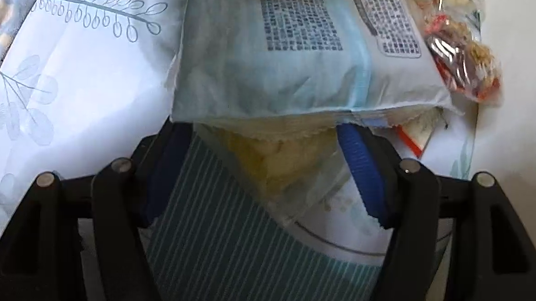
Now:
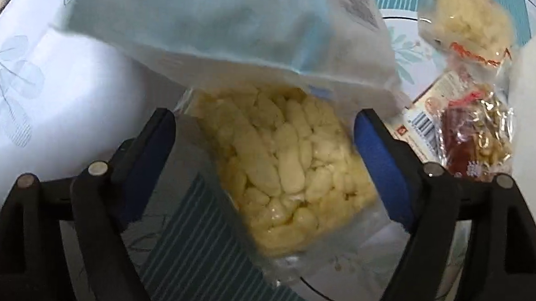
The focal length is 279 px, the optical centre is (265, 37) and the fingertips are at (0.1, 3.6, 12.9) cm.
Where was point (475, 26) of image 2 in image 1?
out of view
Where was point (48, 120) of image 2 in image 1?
[68, 119]
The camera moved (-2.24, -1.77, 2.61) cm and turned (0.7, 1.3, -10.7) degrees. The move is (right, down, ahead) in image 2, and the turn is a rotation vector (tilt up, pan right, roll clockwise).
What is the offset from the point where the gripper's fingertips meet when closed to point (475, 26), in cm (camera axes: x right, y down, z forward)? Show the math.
Same point in image 1: out of view, so can't triangulate
Depth by eye ≈ 14.5 cm
Right of the camera ≈ 13.8 cm
Down from the camera ≈ -0.7 cm
Offset = (right, down, depth) - fingertips = (13.8, -0.7, 14.5) - (0.1, 3.6, 12.9) = (13.7, -4.3, 1.6) cm
Would the fingertips close on that exact spot? no
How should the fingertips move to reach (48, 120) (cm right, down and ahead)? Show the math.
Same point in image 1: (68, 119)
Lens distortion: too large to triangulate
Depth by eye ≈ 12.1 cm
Right of the camera ≈ -12.7 cm
Down from the camera ≈ 4.9 cm
Offset = (right, down, depth) - fingertips = (-12.7, 4.9, 12.1) - (0.1, 3.6, 12.9) = (-12.8, 1.3, -0.8) cm
Would the fingertips close on that exact spot? no
